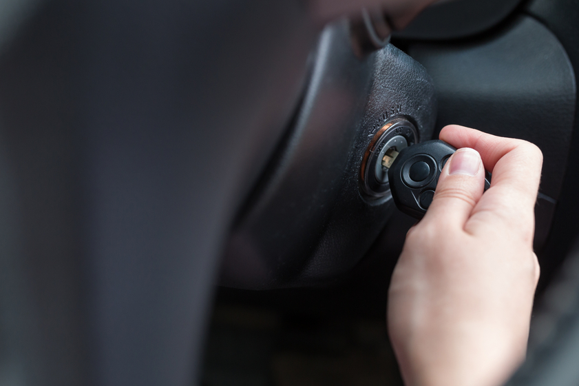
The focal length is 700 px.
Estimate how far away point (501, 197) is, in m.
0.28
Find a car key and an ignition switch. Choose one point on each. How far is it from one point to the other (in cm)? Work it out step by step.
Car key: pixel (418, 174), depth ~ 30.4 cm
Ignition switch: pixel (385, 154), depth ~ 31.2 cm
Difference in the image plane ~ 1.7 cm
Depth difference = 31.2 - 30.4 = 0.8 cm
Total distance = sqrt(difference in the image plane**2 + depth difference**2) = sqrt(1.7**2 + 0.8**2) = 1.9 cm
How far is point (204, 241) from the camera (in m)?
0.21
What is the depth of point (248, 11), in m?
0.20
